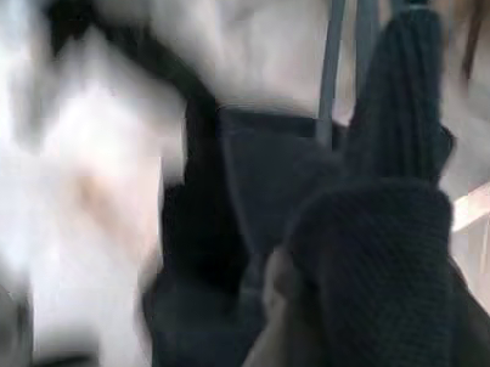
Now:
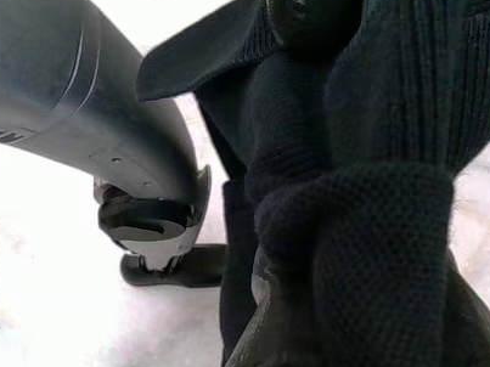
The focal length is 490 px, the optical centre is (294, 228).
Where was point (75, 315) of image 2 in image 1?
out of view
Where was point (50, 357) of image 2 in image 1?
out of view
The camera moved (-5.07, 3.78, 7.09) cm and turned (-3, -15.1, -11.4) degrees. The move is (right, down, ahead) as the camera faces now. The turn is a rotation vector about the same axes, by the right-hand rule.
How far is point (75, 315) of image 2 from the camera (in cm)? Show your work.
In image 1: out of view, so can't triangulate
Depth ≈ 73.3 cm
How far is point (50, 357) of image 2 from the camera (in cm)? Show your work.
In image 1: out of view, so can't triangulate
Depth ≈ 70.9 cm
